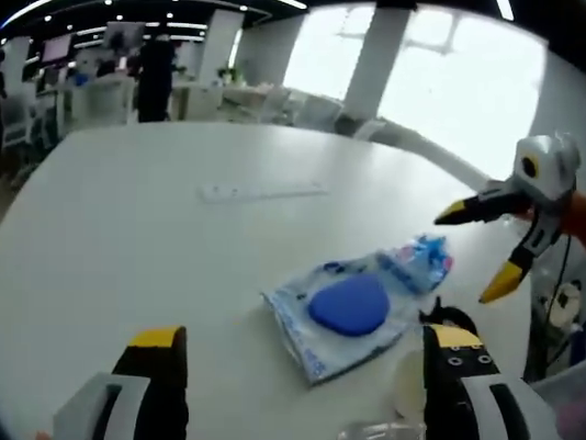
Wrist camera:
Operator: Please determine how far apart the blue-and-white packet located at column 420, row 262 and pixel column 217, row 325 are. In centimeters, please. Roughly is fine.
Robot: Approximately 31 cm.
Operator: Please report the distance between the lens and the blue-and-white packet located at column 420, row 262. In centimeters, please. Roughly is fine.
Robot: Maybe 33 cm.
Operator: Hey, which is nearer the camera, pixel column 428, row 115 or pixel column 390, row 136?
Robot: The nearer one is pixel column 428, row 115.
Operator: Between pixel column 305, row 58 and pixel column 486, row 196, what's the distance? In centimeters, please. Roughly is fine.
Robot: Just about 441 cm.
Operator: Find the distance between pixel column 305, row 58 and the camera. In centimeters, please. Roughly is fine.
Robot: I'd say 351 cm.
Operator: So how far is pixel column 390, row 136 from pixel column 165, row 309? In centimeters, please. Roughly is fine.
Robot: About 290 cm, straight-line.
